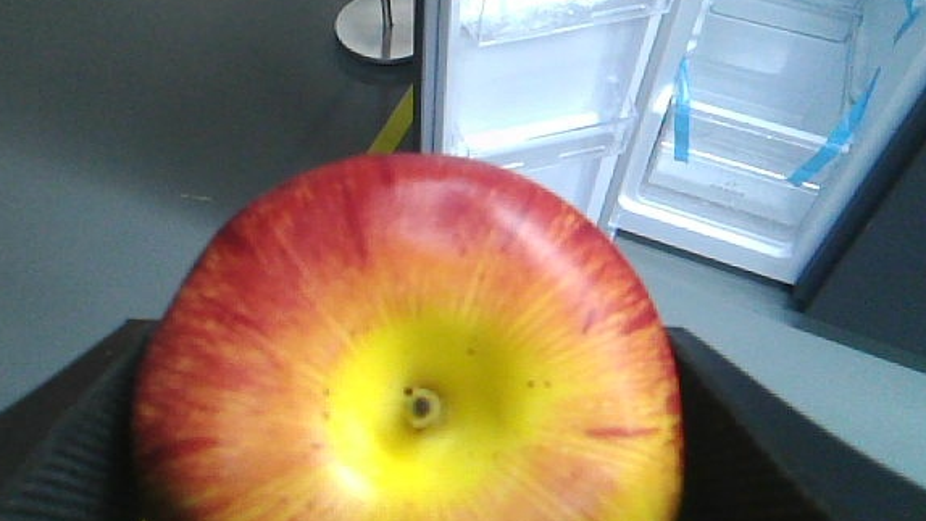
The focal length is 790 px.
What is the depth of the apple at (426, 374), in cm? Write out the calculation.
Physical size ≈ 6.6 cm
Edges: (139, 374), (675, 374)
Size in the image = 675 - 139 = 536 px
Depth = focal length * physical size / size in the image = 790 * 6.6 / 536 = 9.7 cm
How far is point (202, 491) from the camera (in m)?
0.07
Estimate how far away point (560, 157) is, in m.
1.26
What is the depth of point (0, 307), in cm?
153.0
